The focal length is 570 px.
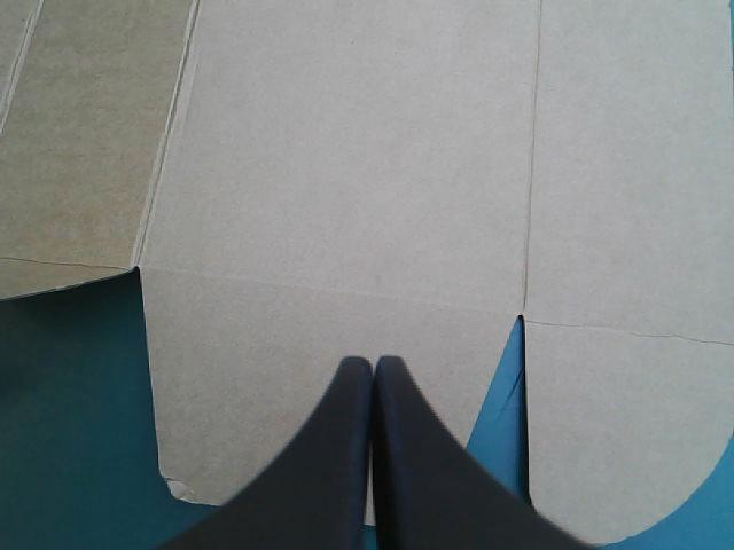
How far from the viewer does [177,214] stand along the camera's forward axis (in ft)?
0.941

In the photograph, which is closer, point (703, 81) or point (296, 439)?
point (296, 439)

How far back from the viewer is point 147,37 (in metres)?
0.314

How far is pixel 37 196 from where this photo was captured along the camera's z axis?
0.955 feet

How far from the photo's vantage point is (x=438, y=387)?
26.0cm

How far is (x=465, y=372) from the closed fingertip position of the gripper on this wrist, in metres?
0.148

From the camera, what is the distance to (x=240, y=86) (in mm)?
305

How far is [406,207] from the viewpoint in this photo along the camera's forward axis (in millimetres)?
284

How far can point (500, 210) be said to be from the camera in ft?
0.924

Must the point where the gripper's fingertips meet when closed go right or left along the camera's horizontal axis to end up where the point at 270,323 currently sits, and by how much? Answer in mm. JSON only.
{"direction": "left", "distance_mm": 47}

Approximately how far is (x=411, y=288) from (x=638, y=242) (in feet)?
0.366

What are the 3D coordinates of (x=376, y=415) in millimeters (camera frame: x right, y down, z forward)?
(2, 29, 98)

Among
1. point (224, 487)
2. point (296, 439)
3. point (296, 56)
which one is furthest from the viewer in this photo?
point (296, 56)

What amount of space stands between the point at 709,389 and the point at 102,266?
28.8 centimetres

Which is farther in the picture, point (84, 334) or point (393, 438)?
point (84, 334)

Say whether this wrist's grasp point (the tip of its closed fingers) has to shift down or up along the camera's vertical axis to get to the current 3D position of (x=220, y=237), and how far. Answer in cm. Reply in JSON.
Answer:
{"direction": "up", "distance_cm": 3.7}

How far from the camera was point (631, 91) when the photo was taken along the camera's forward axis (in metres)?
0.295

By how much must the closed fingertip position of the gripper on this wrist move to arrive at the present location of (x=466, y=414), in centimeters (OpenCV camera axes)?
(4.4, 4.3, 13.4)

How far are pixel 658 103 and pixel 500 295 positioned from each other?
0.131 meters

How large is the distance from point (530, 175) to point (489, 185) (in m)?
0.021

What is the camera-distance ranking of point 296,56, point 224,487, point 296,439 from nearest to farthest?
point 296,439 → point 224,487 → point 296,56

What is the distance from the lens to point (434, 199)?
0.284m

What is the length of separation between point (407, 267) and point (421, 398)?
0.177m

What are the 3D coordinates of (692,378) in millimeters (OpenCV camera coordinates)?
(147, 59, 257)

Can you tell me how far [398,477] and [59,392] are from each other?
24.2 centimetres

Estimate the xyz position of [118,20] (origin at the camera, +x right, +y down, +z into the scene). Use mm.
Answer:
(-137, -127, 318)

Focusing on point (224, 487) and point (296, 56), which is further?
point (296, 56)
